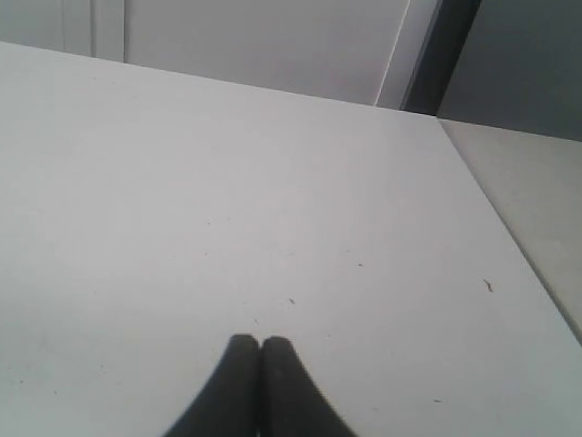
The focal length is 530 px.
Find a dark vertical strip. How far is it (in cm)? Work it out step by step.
Location: (423, 97)
Edges: (423, 48), (457, 61)
Size in the image = √((457 - 423)² + (61 - 48)²) = 36 px
Physical size ≈ 6.9 cm
Depth = focal length · physical size / size in the image = 530 · 6.9 / 36 = 101.6 cm
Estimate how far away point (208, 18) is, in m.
0.992
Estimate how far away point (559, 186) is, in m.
0.609
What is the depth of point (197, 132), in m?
0.555
